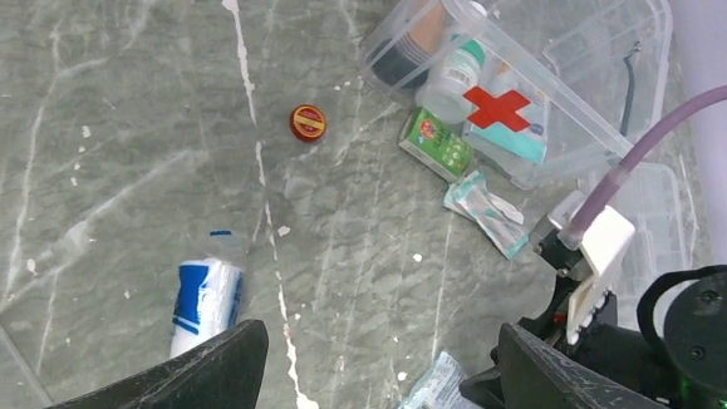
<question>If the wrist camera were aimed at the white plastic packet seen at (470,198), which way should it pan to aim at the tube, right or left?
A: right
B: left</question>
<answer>A</answer>
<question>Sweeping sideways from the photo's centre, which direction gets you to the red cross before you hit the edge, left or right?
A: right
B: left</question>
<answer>A</answer>
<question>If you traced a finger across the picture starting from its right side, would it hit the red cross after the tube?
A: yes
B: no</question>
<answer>A</answer>
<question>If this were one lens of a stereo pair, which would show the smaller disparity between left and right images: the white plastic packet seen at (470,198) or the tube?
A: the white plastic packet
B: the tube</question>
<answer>A</answer>
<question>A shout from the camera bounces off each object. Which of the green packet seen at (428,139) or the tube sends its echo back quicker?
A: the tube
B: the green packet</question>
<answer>A</answer>
